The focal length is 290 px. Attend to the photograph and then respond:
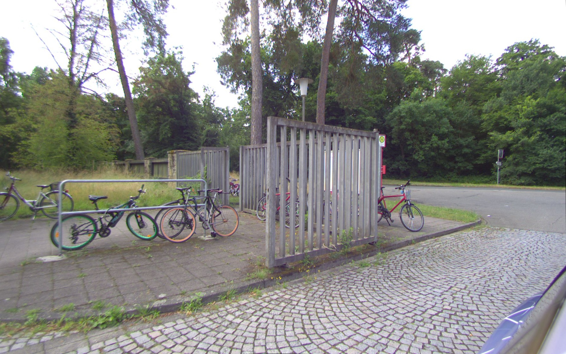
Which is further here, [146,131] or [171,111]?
[171,111]

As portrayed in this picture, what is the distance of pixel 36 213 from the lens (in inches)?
289

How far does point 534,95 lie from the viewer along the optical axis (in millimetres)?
35605

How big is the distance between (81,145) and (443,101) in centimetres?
4315

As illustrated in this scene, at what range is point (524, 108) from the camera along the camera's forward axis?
36.1 metres

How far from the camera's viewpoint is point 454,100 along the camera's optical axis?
150ft

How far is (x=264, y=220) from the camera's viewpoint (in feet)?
26.9

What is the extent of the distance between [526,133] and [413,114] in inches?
512

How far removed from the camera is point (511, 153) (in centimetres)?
4005

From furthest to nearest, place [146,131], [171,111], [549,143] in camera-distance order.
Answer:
[171,111] → [146,131] → [549,143]

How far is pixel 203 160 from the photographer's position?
10.3 meters

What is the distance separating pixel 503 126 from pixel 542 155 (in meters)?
7.62

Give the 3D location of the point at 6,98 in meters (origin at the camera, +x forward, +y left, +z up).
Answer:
(32.71, 30.51, 8.08)

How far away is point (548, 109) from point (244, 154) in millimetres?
40909

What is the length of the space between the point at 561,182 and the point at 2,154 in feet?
209

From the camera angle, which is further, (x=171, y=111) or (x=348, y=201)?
(x=171, y=111)

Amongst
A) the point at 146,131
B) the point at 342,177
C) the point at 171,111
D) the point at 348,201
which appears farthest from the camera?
the point at 171,111

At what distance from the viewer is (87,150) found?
23.6 m

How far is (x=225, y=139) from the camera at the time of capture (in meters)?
47.3

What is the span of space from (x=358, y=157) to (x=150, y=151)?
46601 mm

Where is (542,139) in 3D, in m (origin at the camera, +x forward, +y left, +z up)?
(34.86, -31.40, 3.94)

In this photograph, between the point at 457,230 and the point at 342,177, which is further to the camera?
the point at 457,230

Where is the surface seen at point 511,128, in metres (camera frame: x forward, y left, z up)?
(38.41, -30.41, 5.66)
